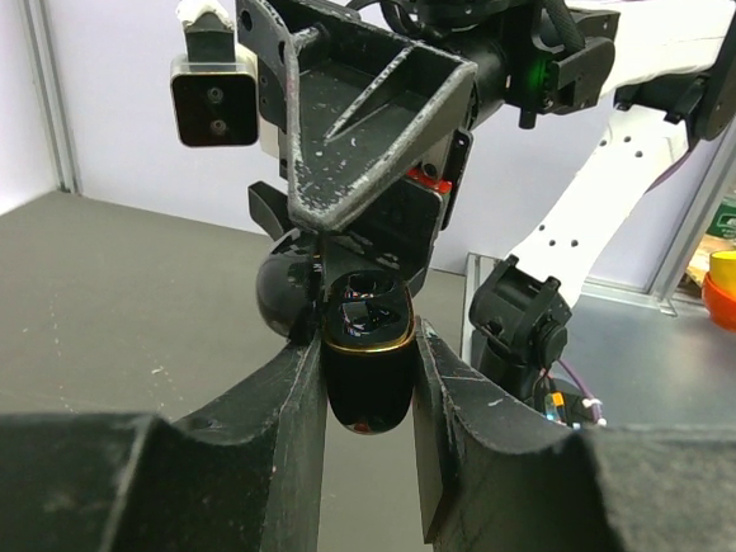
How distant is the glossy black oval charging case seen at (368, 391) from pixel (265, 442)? ~5.8 centimeters
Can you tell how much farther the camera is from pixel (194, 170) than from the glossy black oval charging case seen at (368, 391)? It's 70.7 centimeters deeper.
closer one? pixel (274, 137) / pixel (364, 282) Pixel (364, 282), it seems.
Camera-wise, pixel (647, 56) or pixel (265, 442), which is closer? Pixel (265, 442) sits closer.
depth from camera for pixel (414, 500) Close to 42.8 centimeters.
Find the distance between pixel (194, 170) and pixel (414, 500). Best guess: 63.7 centimeters.
